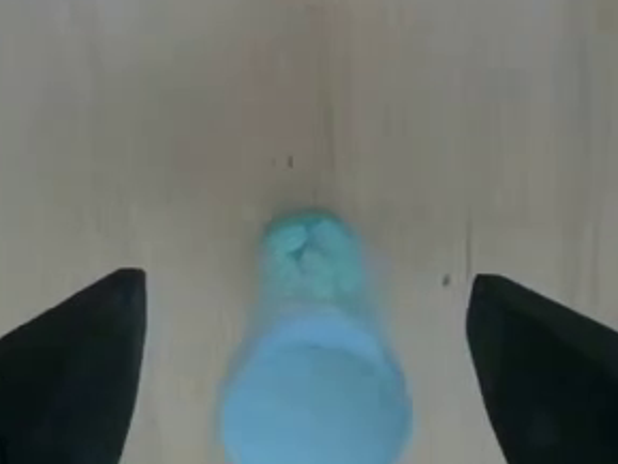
Guess how far the small pale blue-green bottle at [311, 362] is from the lens.
=> Its depth is about 4 inches.
Guess how far the point at [279, 351] is from the lens.
=> Its depth is about 4 inches.
Guess how far the point at [232, 394] is from the lens.
=> Its depth is about 4 inches.
Guess how far the point at [383, 234] is from the lens.
=> Its depth is about 6 inches.
Guess how far the point at [467, 251] is from the lens.
=> Its depth is about 6 inches.
Guess how far the point at [462, 268] is from the lens.
=> Its depth is about 6 inches.
